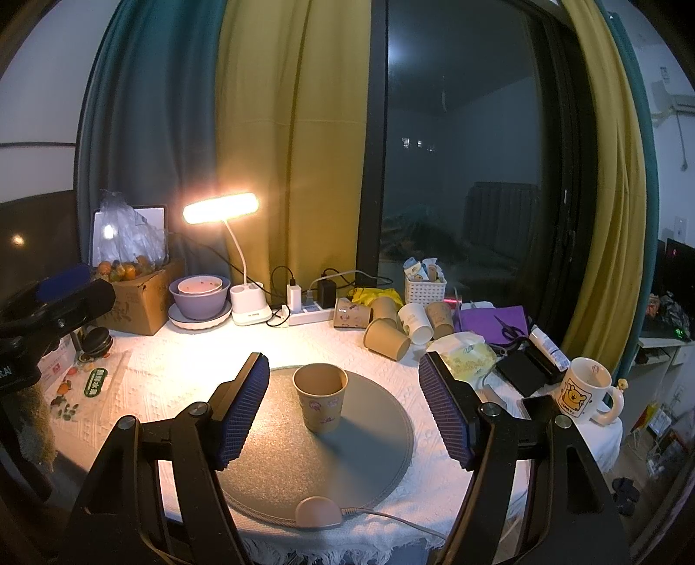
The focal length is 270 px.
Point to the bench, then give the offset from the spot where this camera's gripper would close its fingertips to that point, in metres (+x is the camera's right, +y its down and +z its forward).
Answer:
[183,370], offset (-0.312, 0.128, 0.296)

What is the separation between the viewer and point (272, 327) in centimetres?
63.4

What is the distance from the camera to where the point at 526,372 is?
0.411 meters

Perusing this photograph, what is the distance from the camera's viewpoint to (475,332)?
1.849 feet

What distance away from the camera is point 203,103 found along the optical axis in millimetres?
479

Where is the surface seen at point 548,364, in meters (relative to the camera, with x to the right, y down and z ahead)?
(0.408, 0.162, 0.405)

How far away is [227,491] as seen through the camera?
220 millimetres

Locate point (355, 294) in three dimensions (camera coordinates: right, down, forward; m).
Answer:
(0.027, 0.027, 0.710)

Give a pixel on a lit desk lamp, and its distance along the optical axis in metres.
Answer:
(222,207), 0.470 metres

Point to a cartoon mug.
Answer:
(584, 389)

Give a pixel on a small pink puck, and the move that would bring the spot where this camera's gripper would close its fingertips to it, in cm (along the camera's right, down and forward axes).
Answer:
[318,513], offset (-2.9, 20.8, 7.7)

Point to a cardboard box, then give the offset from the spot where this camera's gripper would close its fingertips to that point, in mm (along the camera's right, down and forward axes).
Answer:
(143, 300), offset (-450, 0, 343)

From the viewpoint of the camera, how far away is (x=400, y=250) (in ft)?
3.109

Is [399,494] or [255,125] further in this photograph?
[255,125]

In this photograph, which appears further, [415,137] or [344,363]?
[415,137]

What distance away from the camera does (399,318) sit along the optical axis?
62.2 cm

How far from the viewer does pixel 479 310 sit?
643 millimetres

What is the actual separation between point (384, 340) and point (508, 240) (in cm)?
84.4

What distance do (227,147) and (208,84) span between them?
188mm

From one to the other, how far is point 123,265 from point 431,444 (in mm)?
723

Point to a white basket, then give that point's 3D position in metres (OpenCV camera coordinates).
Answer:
[425,289], at (0.196, 0.013, 0.639)

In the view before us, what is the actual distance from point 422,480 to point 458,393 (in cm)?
27.7

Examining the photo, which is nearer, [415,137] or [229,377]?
[229,377]
